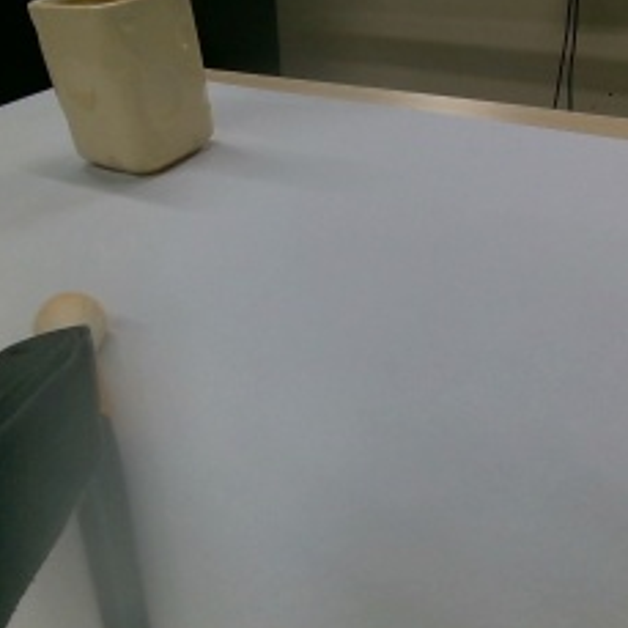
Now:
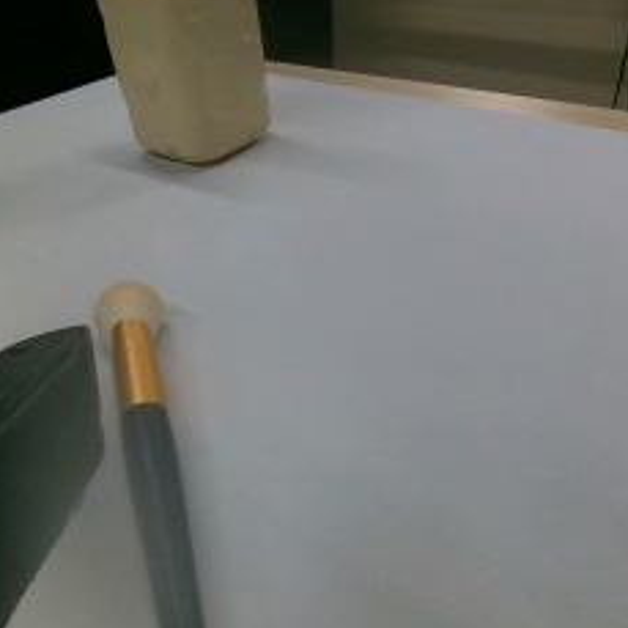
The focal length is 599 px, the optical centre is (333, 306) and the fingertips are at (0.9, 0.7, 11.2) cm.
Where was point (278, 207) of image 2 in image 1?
[223, 214]
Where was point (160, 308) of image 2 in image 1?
[103, 319]
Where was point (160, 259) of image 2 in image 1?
[104, 270]
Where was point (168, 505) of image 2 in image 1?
[117, 515]
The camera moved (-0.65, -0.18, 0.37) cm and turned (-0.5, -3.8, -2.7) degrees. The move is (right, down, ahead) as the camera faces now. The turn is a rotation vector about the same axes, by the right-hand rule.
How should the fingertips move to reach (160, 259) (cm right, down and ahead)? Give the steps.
In image 1: (104, 270)
Lens distortion: small
Without the rotation = (104, 270) rotated by (0.5, 3.8, 2.7) degrees = (150, 256)
Shift in x = 150 − 160 = -10 px
Pixels from centre = 150 − 333 = -183 px
Depth = (focal length × move right − pixels from centre × move ahead) ÷ shift = (599 × (-0.65) − (-183) × 0.37) ÷ (-10) = (-389.35 − (-67.71)) ÷ (-10) = -321.64 ÷ (-10) = 32.2 cm
Right of the camera = (x − centre x) × depth ÷ focal length = (160 − 333) × 32.2 ÷ 599 = -9.3 cm
Down from the camera = (y − centre y) × depth ÷ focal length = (259 − 306) × 32.2 ÷ 599 = -2.5 cm
Offset = (right, down, depth) − fingertips = (-9.3, -2.5, 32.2) − (0.9, 0.7, 11.2) = (-10.2, -3.2, 21.0) cm
If I closed now, would that point be between the fingertips? no
